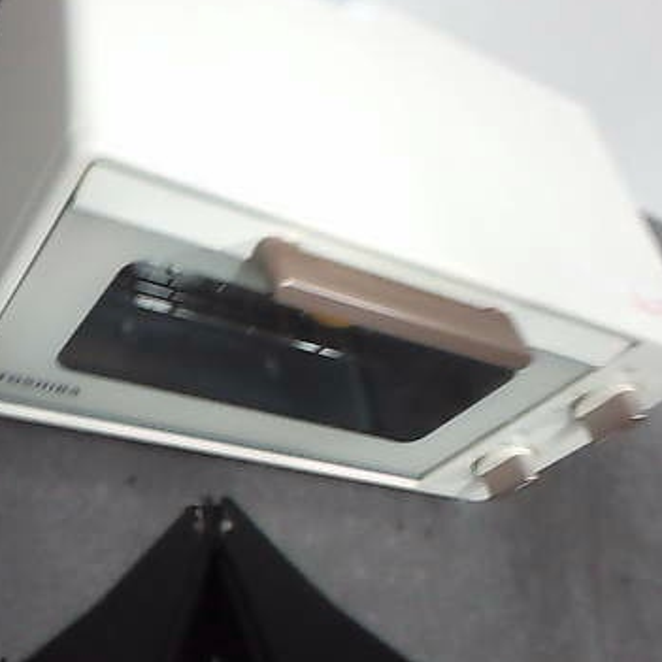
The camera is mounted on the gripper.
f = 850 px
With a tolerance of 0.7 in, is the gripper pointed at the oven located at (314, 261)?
no

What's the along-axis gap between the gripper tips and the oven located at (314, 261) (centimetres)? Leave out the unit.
21.5

